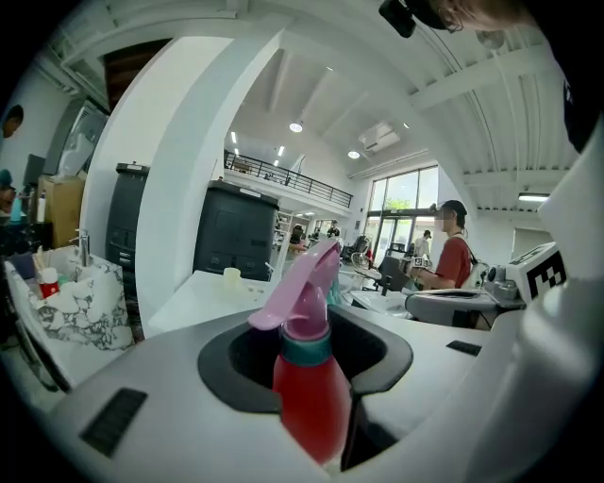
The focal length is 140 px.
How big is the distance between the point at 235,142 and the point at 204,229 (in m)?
6.26

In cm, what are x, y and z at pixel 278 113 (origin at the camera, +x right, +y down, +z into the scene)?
(-95.7, -509.9, 459.1)

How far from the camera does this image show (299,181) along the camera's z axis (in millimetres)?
6192

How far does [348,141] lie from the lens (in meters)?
5.32

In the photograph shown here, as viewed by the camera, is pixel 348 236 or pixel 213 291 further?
pixel 348 236

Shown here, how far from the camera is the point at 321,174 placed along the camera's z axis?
6277 mm

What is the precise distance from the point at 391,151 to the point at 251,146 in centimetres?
579.4

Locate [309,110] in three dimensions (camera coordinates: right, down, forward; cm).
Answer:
(24.1, -489.0, 429.3)

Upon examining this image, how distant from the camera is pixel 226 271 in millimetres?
664

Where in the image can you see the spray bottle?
[310,397]

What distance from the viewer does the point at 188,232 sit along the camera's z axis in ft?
1.88

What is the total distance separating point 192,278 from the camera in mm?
600

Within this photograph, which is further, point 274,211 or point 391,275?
point 391,275

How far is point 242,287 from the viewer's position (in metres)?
0.71

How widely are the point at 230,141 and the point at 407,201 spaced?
24.844 ft

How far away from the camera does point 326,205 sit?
21.843 ft

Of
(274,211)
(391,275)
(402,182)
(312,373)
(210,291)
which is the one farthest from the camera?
(402,182)

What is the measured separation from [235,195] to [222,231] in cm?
23.5
